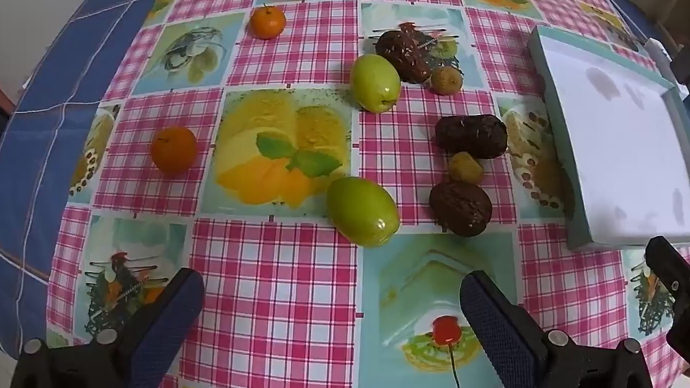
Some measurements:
Reading the scene right to left like a line of text, which comes first, the smaller orange at (172, 149) or the green fruit at (362, 210)? Answer: the green fruit
From the camera's view, can you rule out the green fruit at (362, 210) being to the left of the smaller orange at (172, 149)? Answer: yes
